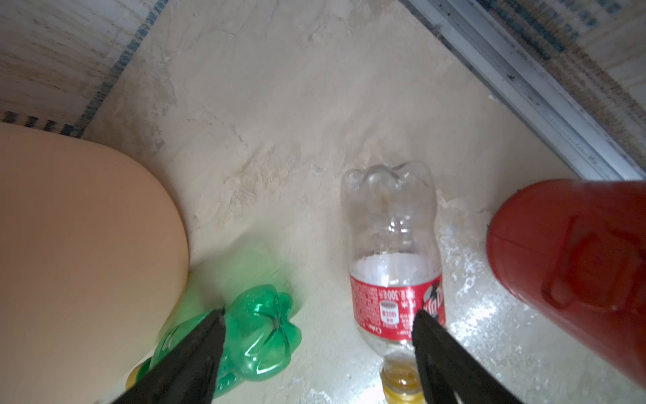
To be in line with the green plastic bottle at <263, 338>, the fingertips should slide 1.5 in to the left.
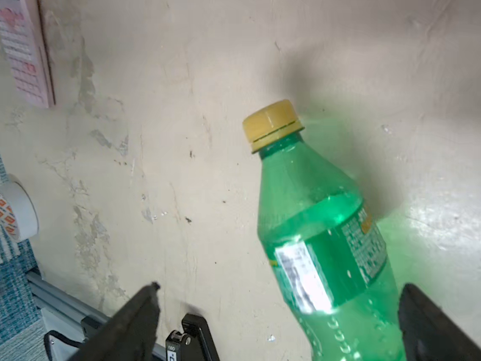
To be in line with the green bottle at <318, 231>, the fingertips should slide 0.8 in to the right.
